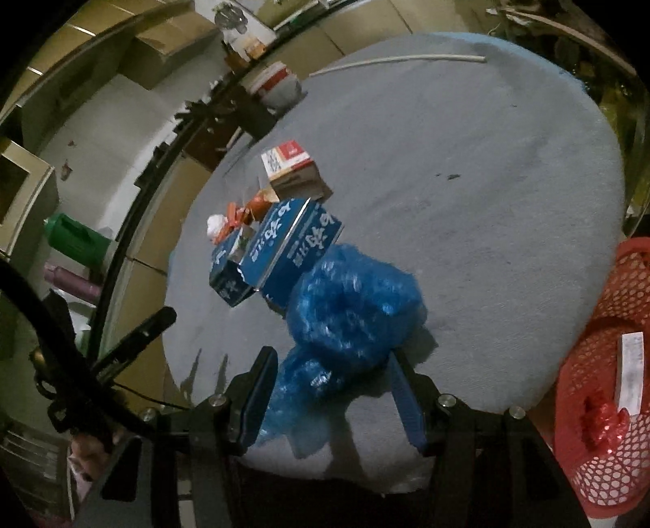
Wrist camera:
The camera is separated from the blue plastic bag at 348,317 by 11.4 cm.
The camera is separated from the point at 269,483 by 16.1 cm.
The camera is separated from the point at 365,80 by 32.6 cm.
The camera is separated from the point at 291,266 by 20.0 cm.
